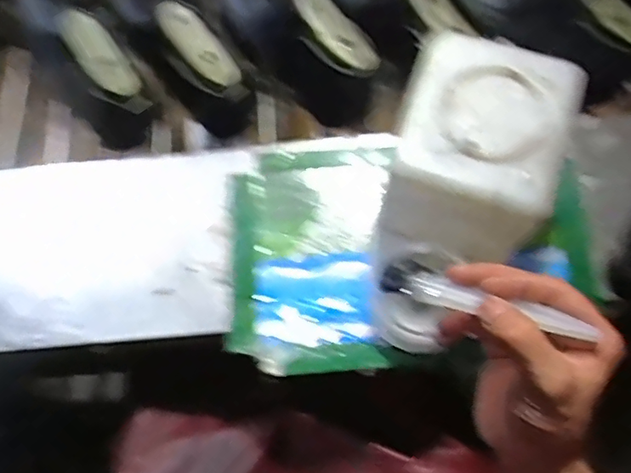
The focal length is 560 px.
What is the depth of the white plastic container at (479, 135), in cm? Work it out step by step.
Endpoints: (505, 44), (455, 258)
Actual span: about 20.0 cm
Span in pixels = sqrt((505 - 455)^2 + (258 - 44)^2) = 220 px
Distance = focal length * actual span / span in pixels = 560 * 20.0 / 220 = 50.9 cm
